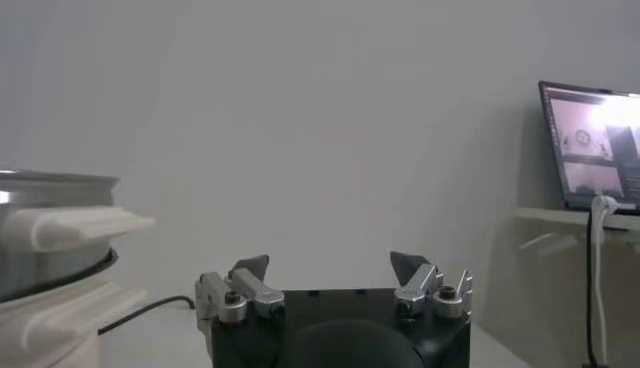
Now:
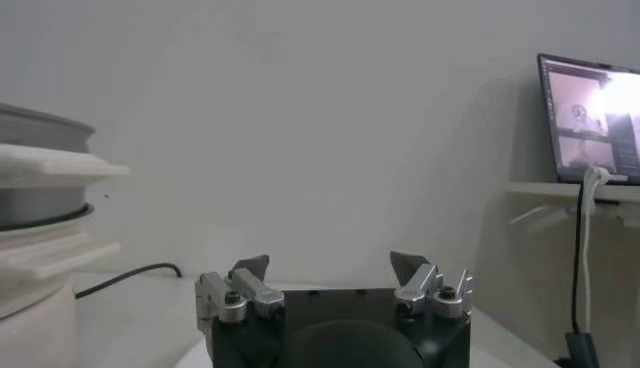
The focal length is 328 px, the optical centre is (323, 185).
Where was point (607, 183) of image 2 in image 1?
[615, 212]
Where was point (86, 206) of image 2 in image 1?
[110, 253]
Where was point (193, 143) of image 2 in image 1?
[206, 177]
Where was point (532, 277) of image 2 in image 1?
[544, 302]
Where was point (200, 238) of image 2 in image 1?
[213, 270]
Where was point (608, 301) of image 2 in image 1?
[625, 327]
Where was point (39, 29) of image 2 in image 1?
[63, 74]
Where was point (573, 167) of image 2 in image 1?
[580, 193]
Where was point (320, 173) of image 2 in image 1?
[330, 203]
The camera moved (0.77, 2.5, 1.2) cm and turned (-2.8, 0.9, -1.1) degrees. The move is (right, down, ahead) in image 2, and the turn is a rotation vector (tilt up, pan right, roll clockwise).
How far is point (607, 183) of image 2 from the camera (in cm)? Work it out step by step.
Same point in image 1: (615, 212)
Lens distortion: small
With the camera's turn undone = (615, 212) rotated by (2.8, -0.9, 1.1) degrees = (605, 201)
Shift in y = 201 - 183 = 18 px
Pixels from centre = 201 - 185 = 16 px
Depth = (focal length × move down - pixels from centre × move ahead) / shift = (328 × 2.5 - 16 × 1.2) / 18 = (820 - 19.2) / 18 = 800.8 / 18 = 44.5 cm
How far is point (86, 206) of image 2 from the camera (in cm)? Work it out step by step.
Same point in image 1: (110, 253)
Lens distortion: small
With the camera's turn undone = (110, 253) rotated by (2.8, -0.9, 1.1) degrees = (103, 233)
Shift in y = 233 - 206 = 27 px
Pixels from centre = 233 - 185 = 48 px
Depth = (focal length × move down - pixels from centre × move ahead) / shift = (328 × 2.5 - 48 × 1.2) / 27 = (820 - 57.6) / 27 = 762.4 / 27 = 28.2 cm
